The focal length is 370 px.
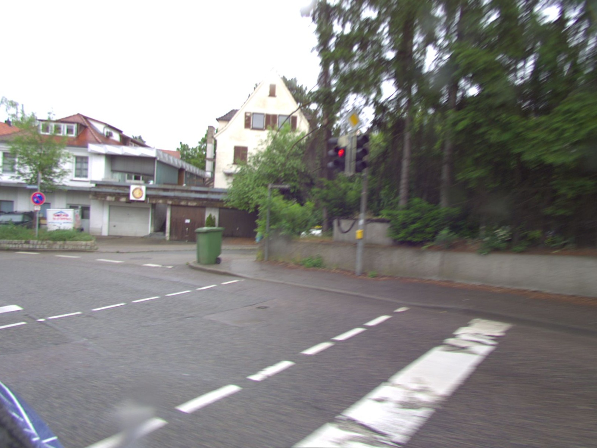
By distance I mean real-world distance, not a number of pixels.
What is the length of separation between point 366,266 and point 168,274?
19.1ft

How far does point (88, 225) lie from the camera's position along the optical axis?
29.1 metres

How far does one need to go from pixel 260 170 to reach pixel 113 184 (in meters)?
10.9

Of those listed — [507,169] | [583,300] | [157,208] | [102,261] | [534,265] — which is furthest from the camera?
[157,208]

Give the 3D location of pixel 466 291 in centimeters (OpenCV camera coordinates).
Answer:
(327, 126, 709)

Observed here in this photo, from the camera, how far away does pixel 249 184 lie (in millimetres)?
24175

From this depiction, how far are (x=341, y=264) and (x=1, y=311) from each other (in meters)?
7.11

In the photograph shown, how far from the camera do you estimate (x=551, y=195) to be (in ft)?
22.4

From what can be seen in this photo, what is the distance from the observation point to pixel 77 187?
29.0 m

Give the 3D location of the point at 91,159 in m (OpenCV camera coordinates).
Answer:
(-15.65, -4.75, 28.99)

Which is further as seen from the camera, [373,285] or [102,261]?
[102,261]

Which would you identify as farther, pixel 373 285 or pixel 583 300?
pixel 373 285

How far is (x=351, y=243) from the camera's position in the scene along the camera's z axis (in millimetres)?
10031

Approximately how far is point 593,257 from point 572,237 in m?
0.47

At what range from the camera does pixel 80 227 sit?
29.1 meters

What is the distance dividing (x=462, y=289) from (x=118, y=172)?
29.1 m

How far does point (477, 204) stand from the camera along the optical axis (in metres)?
9.30

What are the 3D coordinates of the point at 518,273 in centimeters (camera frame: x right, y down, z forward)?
(414, 91, 684)

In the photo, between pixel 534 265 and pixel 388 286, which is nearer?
pixel 534 265

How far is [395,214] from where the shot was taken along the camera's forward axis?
1043 cm

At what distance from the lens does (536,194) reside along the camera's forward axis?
6.65 meters

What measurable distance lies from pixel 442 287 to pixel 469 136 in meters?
3.02

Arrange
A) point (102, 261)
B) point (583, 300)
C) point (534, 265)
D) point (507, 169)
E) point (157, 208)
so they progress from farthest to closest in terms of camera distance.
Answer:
1. point (157, 208)
2. point (102, 261)
3. point (507, 169)
4. point (534, 265)
5. point (583, 300)
